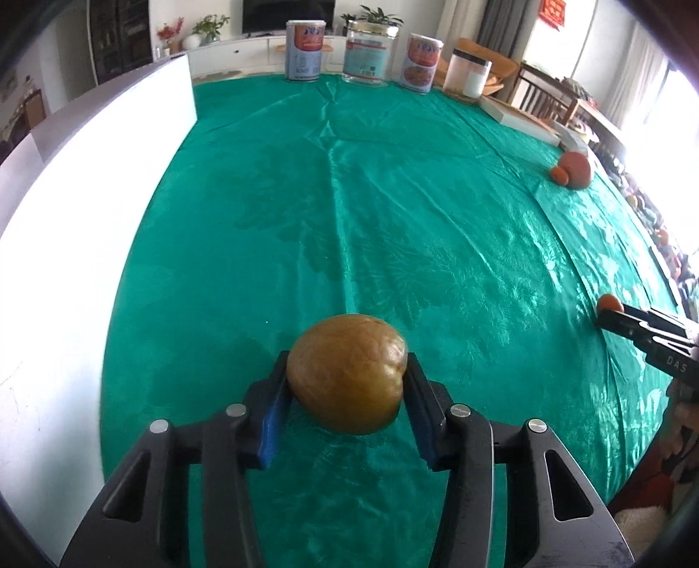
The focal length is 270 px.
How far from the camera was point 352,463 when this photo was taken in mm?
107

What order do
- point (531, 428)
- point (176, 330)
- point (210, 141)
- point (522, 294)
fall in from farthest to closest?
point (210, 141) → point (522, 294) → point (176, 330) → point (531, 428)

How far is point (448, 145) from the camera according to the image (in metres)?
0.28

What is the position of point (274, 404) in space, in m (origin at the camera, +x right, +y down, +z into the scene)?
(-0.024, 0.039, 0.083)

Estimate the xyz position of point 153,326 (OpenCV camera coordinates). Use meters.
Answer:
(-0.112, 0.021, 0.127)

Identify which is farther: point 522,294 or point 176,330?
point 522,294

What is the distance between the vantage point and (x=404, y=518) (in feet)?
0.30

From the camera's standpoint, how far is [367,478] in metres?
0.10

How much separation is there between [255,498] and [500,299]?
189 millimetres

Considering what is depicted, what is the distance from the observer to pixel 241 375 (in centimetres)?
12.2

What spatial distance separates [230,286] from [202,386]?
0.06m

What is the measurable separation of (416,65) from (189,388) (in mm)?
550

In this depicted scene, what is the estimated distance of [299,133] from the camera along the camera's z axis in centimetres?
24.7

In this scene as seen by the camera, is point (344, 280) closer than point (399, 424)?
No

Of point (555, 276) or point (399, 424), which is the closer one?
point (399, 424)

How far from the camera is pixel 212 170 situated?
20.2cm

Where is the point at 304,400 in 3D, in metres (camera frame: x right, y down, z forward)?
(-0.016, 0.041, 0.094)

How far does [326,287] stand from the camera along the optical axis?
15.4 centimetres

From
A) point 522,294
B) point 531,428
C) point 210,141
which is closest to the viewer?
point 531,428

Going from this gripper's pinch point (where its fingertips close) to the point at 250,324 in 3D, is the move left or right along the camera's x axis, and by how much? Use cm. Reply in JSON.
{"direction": "left", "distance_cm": 5.1}

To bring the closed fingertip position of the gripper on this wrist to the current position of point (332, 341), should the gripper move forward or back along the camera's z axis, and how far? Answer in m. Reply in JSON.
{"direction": "back", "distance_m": 0.034}

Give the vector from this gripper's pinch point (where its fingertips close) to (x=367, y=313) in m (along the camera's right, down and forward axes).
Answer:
(0.012, -0.022, 0.019)

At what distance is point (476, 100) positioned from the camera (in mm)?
416

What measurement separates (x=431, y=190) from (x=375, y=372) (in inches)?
7.28

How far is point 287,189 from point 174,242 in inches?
3.69

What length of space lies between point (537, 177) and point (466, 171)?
154 millimetres

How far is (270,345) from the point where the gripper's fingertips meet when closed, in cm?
3.9
